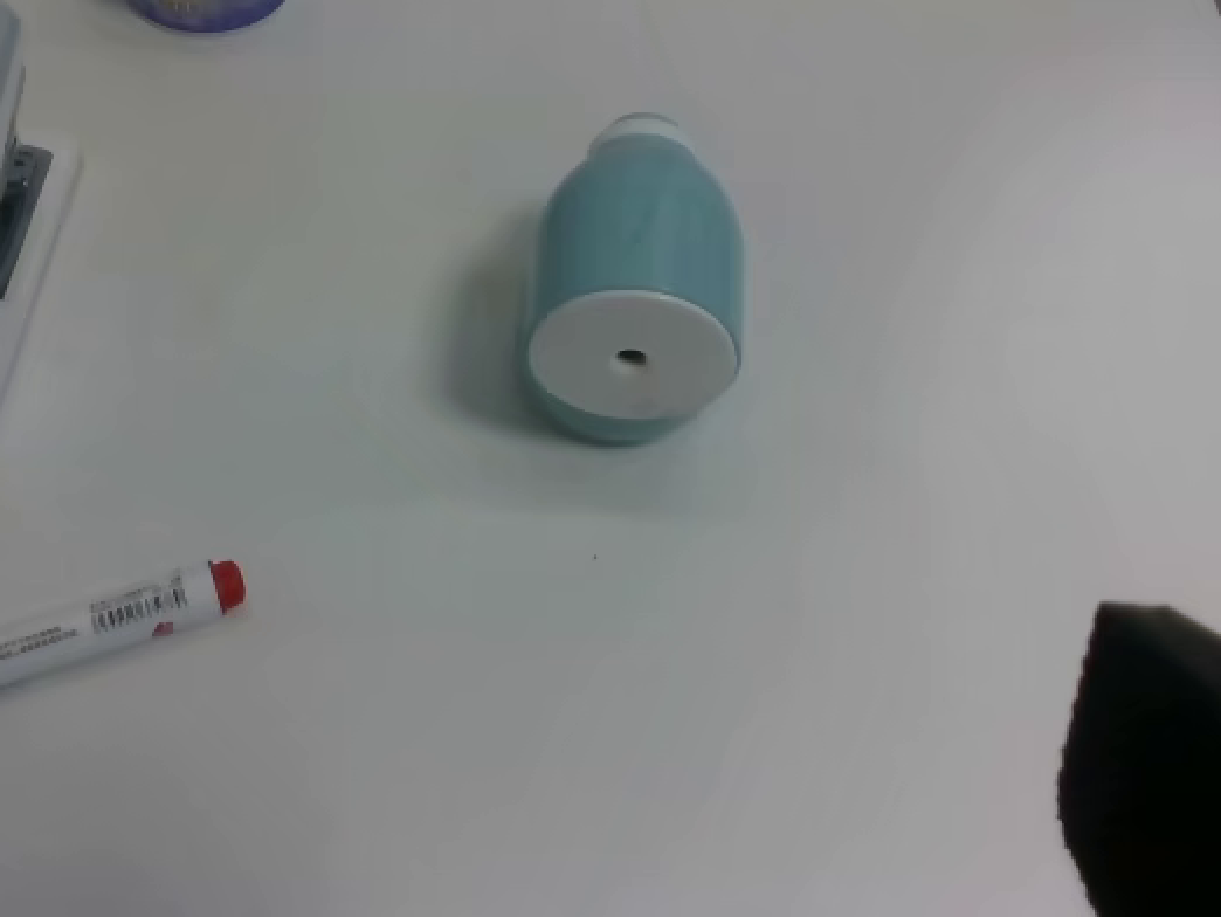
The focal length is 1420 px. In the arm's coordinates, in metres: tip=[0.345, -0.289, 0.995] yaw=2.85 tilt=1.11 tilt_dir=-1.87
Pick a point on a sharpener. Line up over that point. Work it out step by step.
Sharpener: at (635, 286)
Spot straight below the gripper: below the image
Gap right in the image ≈ 0.049 m
Gap up in the image ≈ 0.202 m
Image right, in the arm's axes = (cos(yaw), sin(yaw)) = (cos(2.85), sin(2.85)) = (-0.958, 0.287)
Image up, in the arm's axes = (-sin(yaw), cos(yaw)) = (-0.287, -0.958)
Move = gap right * image right + gap up * image up = 0.049 * (-0.958, 0.287) + 0.202 * (-0.287, -0.958) = (-0.105, -0.179) m
New position = tip + move = (0.345, -0.289) + (-0.105, -0.179) = (0.240, -0.468) m
Length of the move = sqrt((-0.105)^2 + (-0.179)^2) = 0.208 m
Lined up before moving (within 0.02 m)? 0.208 >= 0.02, so no
